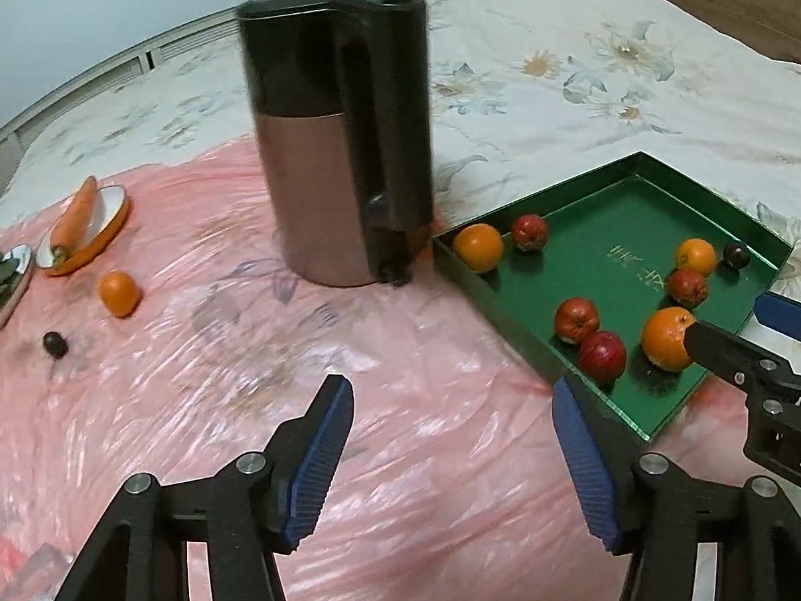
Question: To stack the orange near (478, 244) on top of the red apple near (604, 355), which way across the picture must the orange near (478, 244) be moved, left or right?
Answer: right

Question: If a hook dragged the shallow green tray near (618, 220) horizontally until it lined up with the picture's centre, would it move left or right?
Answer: left

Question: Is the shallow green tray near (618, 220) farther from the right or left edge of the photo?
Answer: left

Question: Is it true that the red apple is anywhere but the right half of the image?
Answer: no

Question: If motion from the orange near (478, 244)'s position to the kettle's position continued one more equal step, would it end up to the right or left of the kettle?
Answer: left

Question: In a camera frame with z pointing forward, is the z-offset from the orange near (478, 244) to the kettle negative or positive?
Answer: negative

